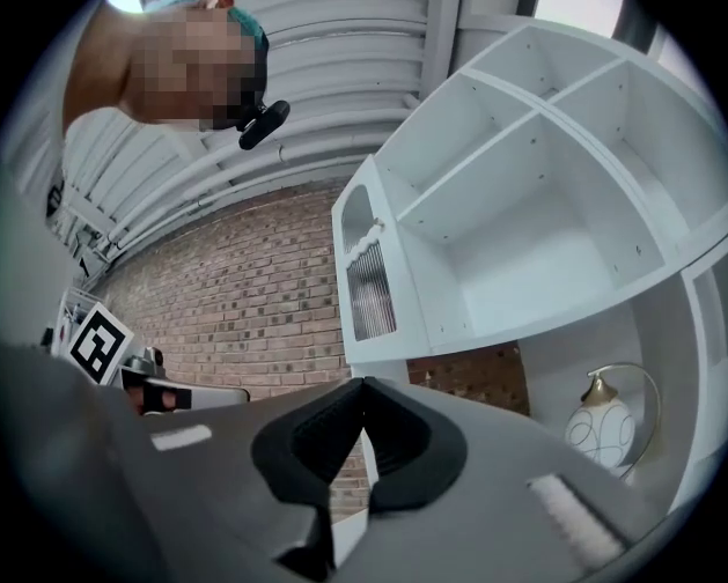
- Can you tell me which is farther away, the door at (372, 286) or the spot at pixel (243, 354)? Answer in a sentence.
- The spot at pixel (243, 354) is further.
- How far back from the lens is the spot at pixel (406, 347) in centimeters? Roughly is fine. Tell me briefly.
- Roughly 33 cm.
- Looking at this photo, what's the depth of the spot at pixel (385, 169) in centimeters? Roughly is fine. Tell me briefly.
- Somewhere near 53 cm.
- whether the spot at pixel (492, 200) is farther from the viewer than the spot at pixel (248, 200)
Answer yes or no.
- no
- How far from the door at (372, 286) is the spot at pixel (404, 282) in centimeters? Roughly is fine. Tell me briefly.
- About 13 cm.
